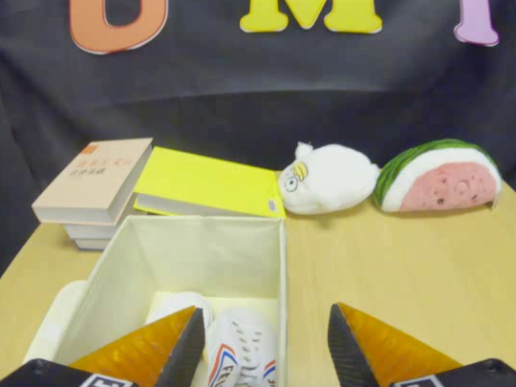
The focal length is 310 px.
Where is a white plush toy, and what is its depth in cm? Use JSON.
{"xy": [327, 181], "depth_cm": 53.1}
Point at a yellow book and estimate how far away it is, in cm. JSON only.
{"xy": [191, 185], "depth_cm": 51.6}
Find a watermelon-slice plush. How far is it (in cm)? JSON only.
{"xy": [441, 176], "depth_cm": 52.2}
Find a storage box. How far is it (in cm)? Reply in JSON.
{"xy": [212, 255], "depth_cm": 35.7}
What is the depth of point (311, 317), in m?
0.379
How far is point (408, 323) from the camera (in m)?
0.358
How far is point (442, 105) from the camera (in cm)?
74.5
